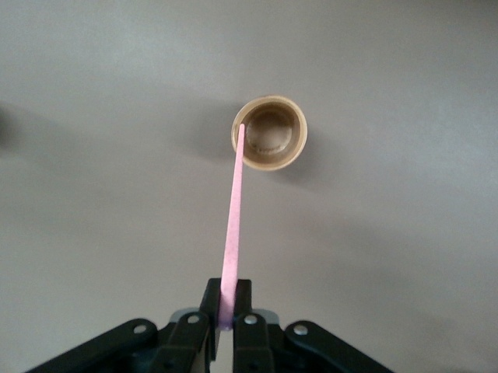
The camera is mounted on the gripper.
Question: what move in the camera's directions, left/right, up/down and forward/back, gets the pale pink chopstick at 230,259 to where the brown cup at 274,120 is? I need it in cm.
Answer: 4.1 cm to the right, 12.5 cm up, 23.6 cm forward

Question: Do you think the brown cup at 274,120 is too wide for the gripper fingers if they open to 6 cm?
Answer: Yes

